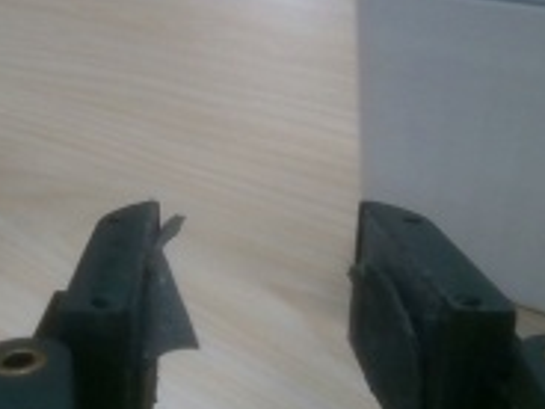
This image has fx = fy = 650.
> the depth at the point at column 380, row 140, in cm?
I'd say 21.8cm.
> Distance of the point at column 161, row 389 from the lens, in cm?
Roughly 21.2cm.
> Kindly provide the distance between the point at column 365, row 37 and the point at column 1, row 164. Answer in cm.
It comes to 20.8cm.
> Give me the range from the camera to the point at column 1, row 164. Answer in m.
Estimated at 0.317m.
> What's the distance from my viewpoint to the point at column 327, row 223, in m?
About 0.267m from the camera.
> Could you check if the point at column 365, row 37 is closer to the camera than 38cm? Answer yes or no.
Yes.
